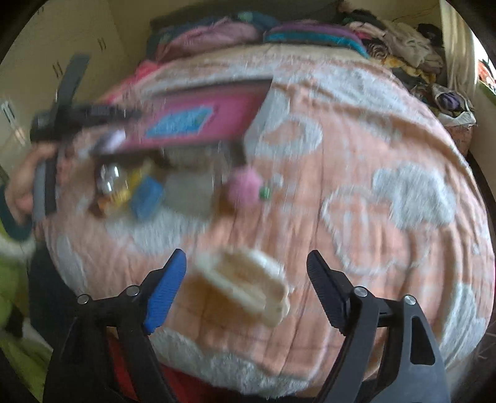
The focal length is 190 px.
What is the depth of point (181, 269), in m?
0.095
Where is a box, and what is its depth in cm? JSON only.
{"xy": [192, 121], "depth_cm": 28.8}
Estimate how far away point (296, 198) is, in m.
0.172
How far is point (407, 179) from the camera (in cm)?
16.2
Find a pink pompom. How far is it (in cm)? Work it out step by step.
Position in the image: (244, 185)
Endpoints: (228, 201), (259, 175)
Apparent size = sqrt((259 - 228)**2 + (201 - 175)**2) = 40 px
Actual size ~ 3.5 cm
Distance = focal length * actual size / apparent size = 190 * 3.5 / 40 = 16.6 cm
